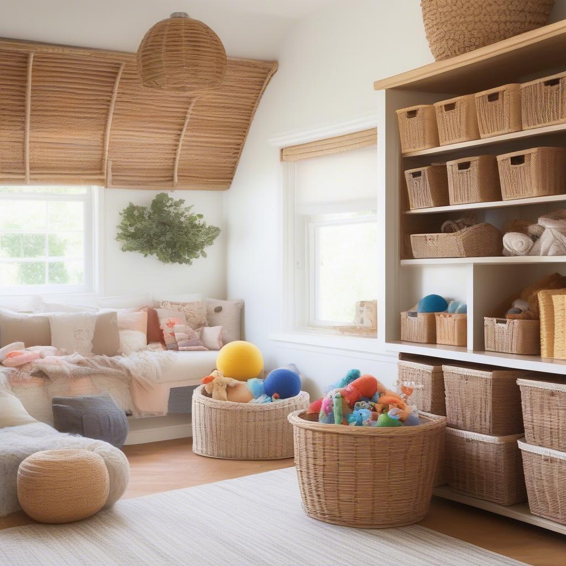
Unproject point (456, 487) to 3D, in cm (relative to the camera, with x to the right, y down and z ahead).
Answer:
(77, 91, 331)

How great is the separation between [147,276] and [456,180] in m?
2.91

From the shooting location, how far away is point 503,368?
3.16 meters

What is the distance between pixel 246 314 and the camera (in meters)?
5.57

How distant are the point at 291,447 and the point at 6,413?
1582 mm

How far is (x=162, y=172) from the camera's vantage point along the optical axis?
5.57 metres

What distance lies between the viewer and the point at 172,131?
211 inches

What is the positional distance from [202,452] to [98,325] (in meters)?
1.07

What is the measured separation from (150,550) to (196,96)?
3220mm

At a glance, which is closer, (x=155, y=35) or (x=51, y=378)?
(x=155, y=35)

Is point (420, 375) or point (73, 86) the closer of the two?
point (420, 375)

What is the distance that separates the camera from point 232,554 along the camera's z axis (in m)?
2.79

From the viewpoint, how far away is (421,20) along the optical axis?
3.93 meters

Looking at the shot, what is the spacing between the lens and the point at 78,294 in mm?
5277

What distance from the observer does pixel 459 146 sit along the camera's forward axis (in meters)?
3.29

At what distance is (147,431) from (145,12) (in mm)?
2616

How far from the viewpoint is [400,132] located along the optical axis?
11.6 ft

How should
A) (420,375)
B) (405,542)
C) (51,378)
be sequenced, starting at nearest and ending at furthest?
1. (405,542)
2. (420,375)
3. (51,378)

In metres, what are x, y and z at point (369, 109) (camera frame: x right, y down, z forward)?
(0.50, -1.01, 4.30)

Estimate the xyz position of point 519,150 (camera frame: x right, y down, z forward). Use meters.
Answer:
(1.10, -0.62, 3.46)

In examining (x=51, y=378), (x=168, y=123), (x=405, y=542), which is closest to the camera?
(x=405, y=542)

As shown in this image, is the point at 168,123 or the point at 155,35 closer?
the point at 155,35

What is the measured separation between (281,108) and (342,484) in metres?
2.93
